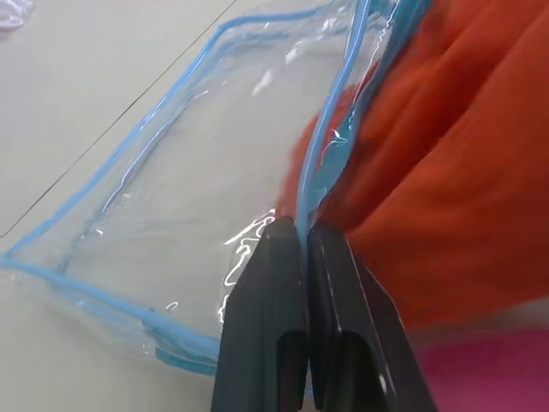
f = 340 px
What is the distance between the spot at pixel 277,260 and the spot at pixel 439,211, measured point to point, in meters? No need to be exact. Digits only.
0.04

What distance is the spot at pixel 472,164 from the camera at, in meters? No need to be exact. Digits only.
0.07

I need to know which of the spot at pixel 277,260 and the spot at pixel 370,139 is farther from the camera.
spot at pixel 370,139

